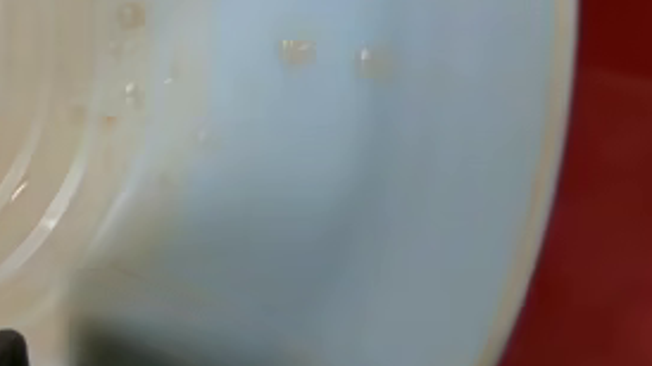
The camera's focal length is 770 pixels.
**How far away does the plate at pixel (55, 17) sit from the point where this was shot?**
9.7 centimetres

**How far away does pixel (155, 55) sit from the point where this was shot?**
9.6 centimetres

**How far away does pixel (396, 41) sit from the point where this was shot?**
8.6 centimetres

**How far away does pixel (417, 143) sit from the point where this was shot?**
8.7 centimetres

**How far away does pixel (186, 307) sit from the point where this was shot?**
10.0 centimetres

